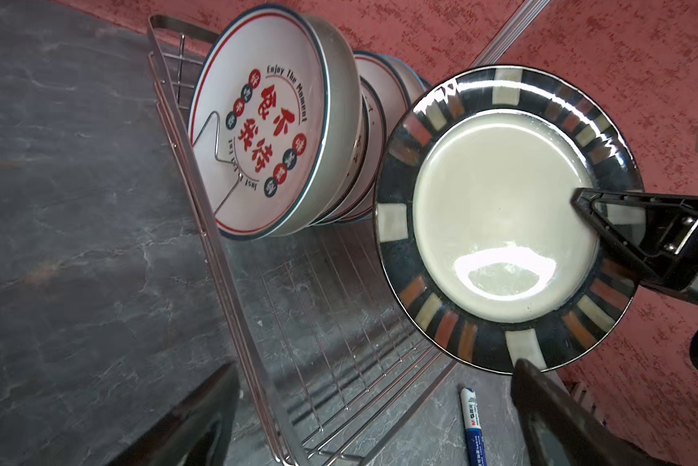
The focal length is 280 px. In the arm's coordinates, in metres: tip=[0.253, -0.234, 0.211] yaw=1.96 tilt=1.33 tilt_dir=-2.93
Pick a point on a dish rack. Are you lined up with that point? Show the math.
Dish rack: at (341, 369)
Going straight down, the gripper lands at: (217, 460)
Offset right in the picture ~ 0.100 m
Offset up in the picture ~ 0.079 m
Picture right, in the arm's axes = (cos(yaw), sin(yaw)) = (cos(1.96), sin(1.96)) = (-0.379, 0.925)
Picture up, in the arm's axes = (-sin(yaw), cos(yaw)) = (-0.925, -0.379)
Move = offset right * picture right + offset up * picture up = 0.100 * (-0.379, 0.925) + 0.079 * (-0.925, -0.379) = (-0.111, 0.063) m
New position = tip + move = (0.253, -0.234) + (-0.111, 0.063) = (0.142, -0.171) m
Length of the move = sqrt((-0.111)**2 + 0.063**2) = 0.128 m
Lined up (within 0.02 m)? 0.128 >= 0.02, so no
